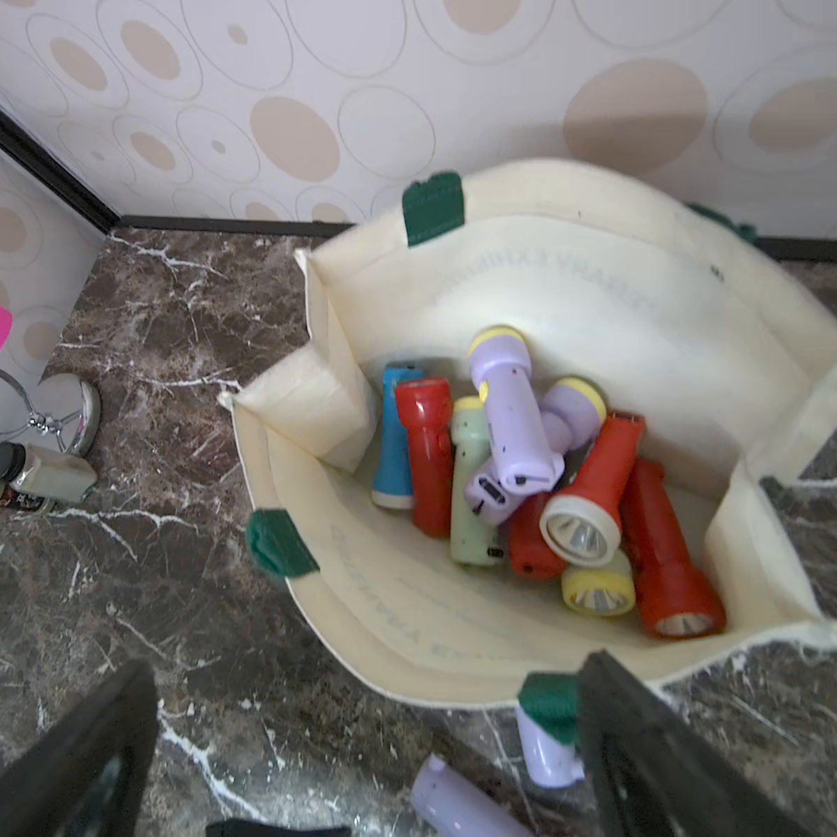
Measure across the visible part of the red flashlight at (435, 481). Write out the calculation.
Actual span ≈ 12.4 cm
Edge pixels: (421, 379), (443, 537)
Span in pixels = √((443 − 421)² + (537 − 379)²) = 160 px
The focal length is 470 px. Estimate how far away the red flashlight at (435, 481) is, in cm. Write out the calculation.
Depth = focal length × actual span ÷ span in pixels = 470 × 12.4 ÷ 160 = 36.4 cm
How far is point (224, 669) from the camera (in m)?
0.460
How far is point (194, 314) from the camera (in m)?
0.628
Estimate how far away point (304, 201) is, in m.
0.603
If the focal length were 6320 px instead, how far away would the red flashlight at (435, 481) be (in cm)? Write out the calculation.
Depth = focal length × actual span ÷ span in pixels = 6320 × 12.4 ÷ 160 = 489.8 cm
